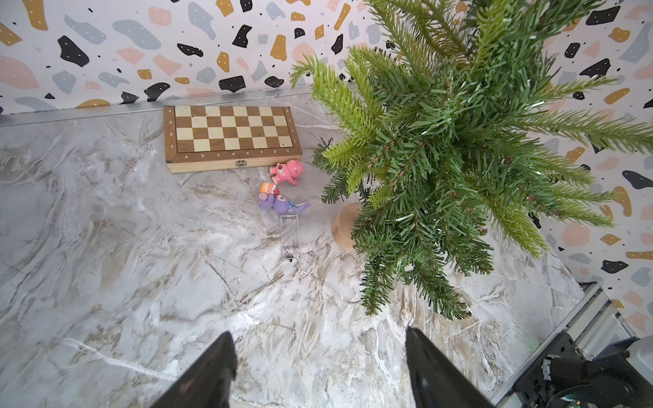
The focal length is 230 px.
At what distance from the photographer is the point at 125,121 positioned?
0.42 metres

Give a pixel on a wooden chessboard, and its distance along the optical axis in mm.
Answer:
(230, 133), 433 mm

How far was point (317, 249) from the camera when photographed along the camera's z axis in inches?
16.75

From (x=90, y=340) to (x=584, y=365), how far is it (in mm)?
766

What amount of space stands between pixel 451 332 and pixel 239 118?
562mm

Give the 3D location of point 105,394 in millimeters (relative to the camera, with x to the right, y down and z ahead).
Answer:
(-266, 208, 279)

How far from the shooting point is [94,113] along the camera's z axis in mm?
413

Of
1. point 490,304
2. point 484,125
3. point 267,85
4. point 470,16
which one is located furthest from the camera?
point 267,85

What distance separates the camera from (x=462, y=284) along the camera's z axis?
47.9cm

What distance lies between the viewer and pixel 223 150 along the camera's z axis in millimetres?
416

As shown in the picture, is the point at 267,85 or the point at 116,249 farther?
the point at 267,85

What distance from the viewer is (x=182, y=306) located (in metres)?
0.34

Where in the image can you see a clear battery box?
(287,236)

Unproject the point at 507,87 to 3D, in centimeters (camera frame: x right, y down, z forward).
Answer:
(13.8, -8.8, 17.1)

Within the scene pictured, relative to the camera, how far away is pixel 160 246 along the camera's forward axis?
14.08 inches

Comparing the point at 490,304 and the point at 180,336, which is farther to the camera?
the point at 490,304

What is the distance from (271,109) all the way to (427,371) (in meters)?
0.50

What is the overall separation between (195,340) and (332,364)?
0.671 feet

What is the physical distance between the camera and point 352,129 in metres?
0.18
